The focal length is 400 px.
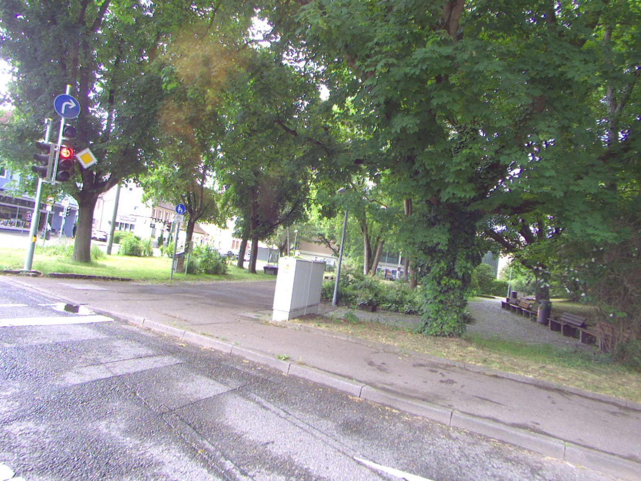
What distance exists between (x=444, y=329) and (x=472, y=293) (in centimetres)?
94

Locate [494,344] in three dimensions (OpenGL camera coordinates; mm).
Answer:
(3887, -2251, -8872)

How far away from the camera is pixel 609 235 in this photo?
5.59 meters

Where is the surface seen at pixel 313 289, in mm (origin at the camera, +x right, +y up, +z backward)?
(-185, -1158, -9678)

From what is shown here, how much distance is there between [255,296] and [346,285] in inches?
154

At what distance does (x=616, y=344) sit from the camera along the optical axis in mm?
7978

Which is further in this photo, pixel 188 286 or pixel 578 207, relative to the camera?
pixel 188 286

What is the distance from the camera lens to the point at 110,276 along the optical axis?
1265cm

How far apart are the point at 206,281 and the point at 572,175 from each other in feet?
48.0

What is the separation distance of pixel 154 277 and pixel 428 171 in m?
11.6

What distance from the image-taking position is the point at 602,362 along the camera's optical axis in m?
8.07

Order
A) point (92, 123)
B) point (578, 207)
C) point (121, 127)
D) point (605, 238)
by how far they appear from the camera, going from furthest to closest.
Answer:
point (92, 123)
point (121, 127)
point (578, 207)
point (605, 238)

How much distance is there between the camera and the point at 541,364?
24.1 feet

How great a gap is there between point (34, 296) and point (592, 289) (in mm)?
10626

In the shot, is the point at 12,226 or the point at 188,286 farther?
the point at 12,226

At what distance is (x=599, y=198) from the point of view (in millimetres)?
6652

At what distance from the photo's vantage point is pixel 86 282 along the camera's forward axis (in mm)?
11108

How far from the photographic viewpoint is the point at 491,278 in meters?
43.0

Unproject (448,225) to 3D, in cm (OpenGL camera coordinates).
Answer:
(258, 29, -804)

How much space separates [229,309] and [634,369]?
28.6 feet

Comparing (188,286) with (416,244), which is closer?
(416,244)

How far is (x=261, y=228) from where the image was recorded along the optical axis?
86.5 feet

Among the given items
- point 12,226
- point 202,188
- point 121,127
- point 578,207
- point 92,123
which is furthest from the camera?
point 12,226
